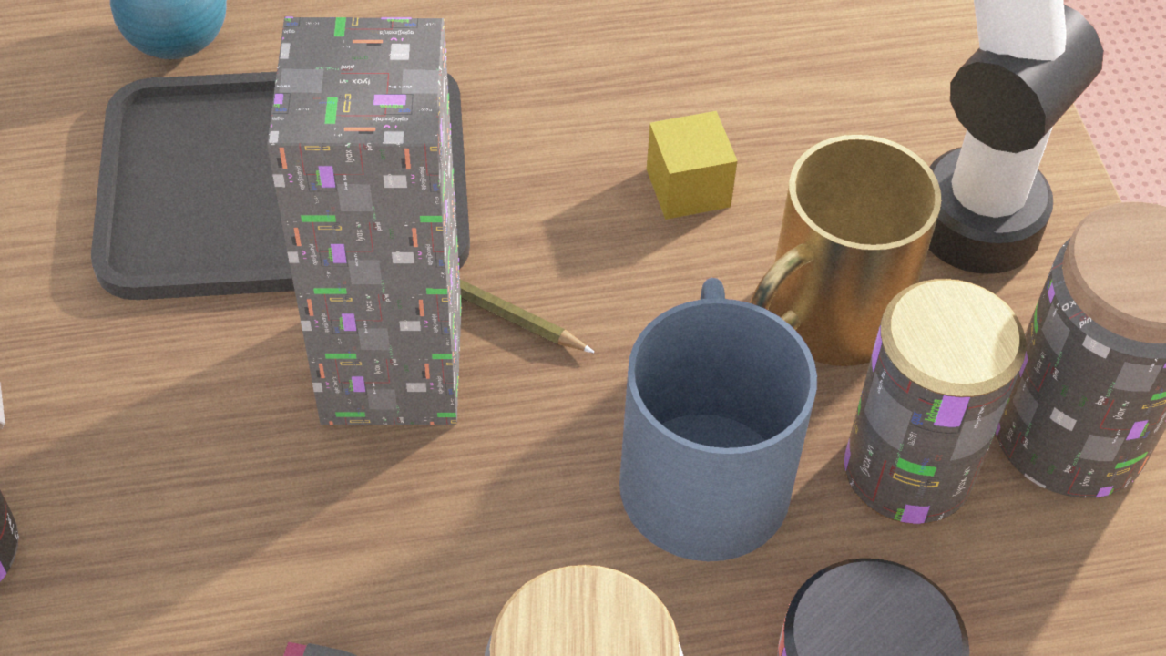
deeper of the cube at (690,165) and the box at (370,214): The cube.
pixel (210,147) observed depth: 98.1 cm.
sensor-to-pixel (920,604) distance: 78.0 cm.
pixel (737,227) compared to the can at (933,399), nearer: The can at (933,399).
